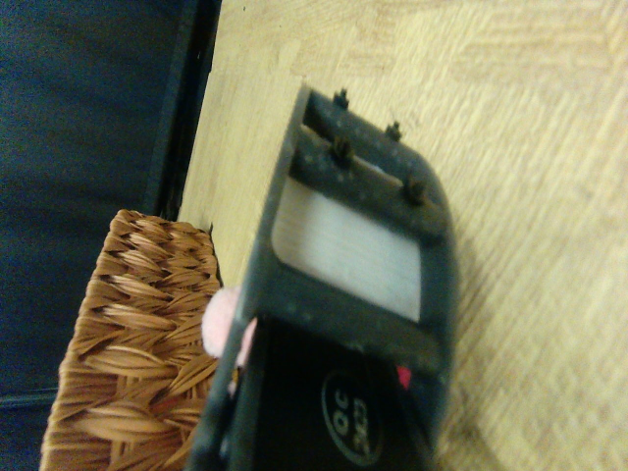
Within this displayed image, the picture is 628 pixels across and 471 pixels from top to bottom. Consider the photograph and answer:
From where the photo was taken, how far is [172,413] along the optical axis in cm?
12.1

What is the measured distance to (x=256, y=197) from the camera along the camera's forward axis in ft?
0.625

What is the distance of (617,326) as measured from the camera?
4.2cm

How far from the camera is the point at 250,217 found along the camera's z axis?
196 mm

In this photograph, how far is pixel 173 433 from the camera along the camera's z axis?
0.376 ft

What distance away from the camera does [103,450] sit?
10.1 cm

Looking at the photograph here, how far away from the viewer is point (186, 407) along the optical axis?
0.410ft

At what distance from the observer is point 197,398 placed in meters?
0.131
